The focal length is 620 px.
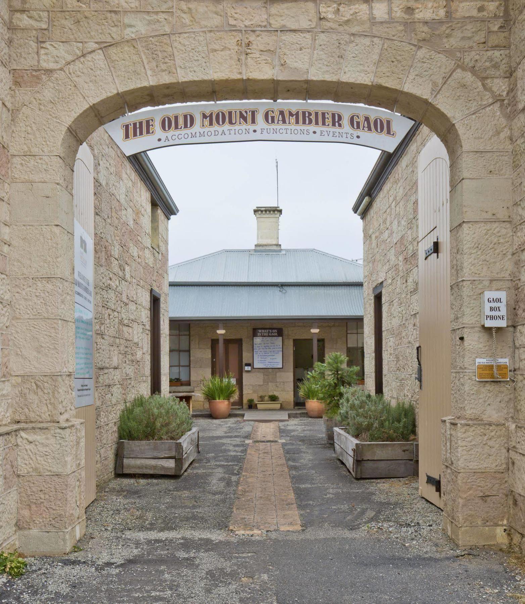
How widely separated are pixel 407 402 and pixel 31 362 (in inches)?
193

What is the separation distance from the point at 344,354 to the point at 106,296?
1191cm

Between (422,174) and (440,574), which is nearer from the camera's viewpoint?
(440,574)

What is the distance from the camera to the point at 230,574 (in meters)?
4.04

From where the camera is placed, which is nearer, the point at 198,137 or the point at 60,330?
the point at 60,330

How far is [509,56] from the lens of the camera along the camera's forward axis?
4.55 metres

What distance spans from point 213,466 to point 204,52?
5553 millimetres

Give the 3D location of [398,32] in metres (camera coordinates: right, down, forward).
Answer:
(1.01, -1.99, 4.60)

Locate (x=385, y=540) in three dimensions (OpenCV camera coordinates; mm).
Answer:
(947, 1828, 4793)

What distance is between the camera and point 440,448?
5.50 meters

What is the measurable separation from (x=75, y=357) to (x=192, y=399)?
13.0m

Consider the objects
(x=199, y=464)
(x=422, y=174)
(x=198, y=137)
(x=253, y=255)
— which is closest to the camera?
(x=198, y=137)

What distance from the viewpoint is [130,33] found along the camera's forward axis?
180 inches

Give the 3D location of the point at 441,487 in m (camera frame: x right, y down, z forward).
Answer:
(1.45, 1.49, 5.03)

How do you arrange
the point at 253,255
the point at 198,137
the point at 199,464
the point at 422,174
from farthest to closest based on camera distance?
the point at 253,255 > the point at 199,464 > the point at 422,174 > the point at 198,137

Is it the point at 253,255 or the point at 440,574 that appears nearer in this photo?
the point at 440,574

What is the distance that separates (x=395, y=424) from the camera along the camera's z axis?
23.7ft

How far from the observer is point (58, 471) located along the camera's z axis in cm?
436

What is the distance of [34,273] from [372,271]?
281 inches

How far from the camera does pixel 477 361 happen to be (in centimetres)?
440

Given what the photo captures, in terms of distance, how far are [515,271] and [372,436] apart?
11.4 feet

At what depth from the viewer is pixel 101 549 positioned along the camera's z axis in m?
4.55

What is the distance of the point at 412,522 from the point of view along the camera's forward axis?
17.2 feet
